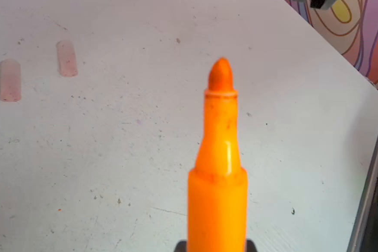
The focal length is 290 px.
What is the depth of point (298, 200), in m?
0.35
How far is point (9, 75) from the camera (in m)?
0.27
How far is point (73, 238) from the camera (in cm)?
22.8
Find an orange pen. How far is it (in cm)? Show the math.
Location: (216, 199)
Edge pixels: (188, 208), (247, 208)
Size in the image = 247 − 188 = 59 px
Physical size ≈ 1.5 cm
Distance = focal length × physical size ÷ size in the image = 290 × 1.5 ÷ 59 = 7.4 cm
